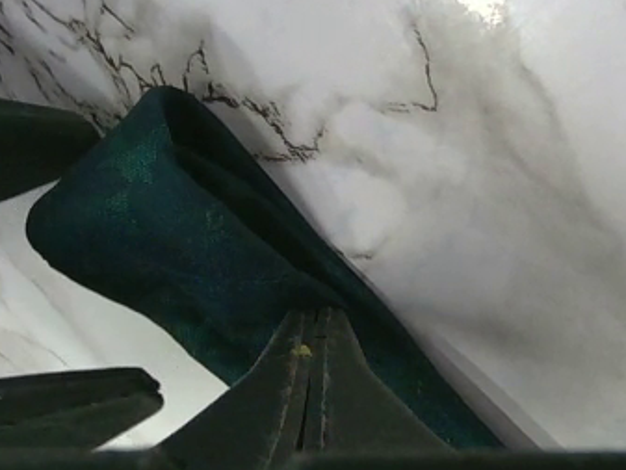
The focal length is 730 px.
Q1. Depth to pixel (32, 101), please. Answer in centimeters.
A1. Pixel (32, 101) sits about 17.0 centimeters away.

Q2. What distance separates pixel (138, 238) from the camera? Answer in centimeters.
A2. Depth: 14.2 centimeters.

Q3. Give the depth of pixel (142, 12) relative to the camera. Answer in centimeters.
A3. Estimated at 14.3 centimeters.

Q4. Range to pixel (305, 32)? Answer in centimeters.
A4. Roughly 12.8 centimeters from the viewpoint.

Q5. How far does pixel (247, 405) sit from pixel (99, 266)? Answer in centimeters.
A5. Approximately 6.7 centimeters.

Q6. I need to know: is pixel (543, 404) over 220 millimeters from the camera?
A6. No.

